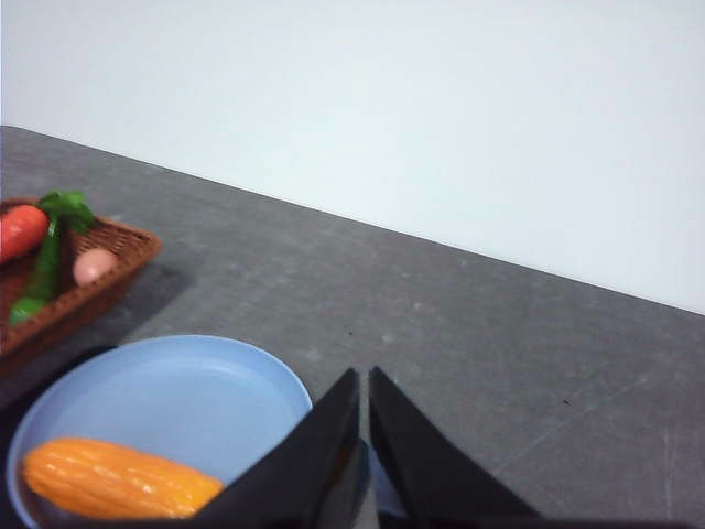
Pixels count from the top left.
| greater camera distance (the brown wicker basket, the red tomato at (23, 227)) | the red tomato |
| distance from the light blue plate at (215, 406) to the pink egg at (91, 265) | 0.185 meters |
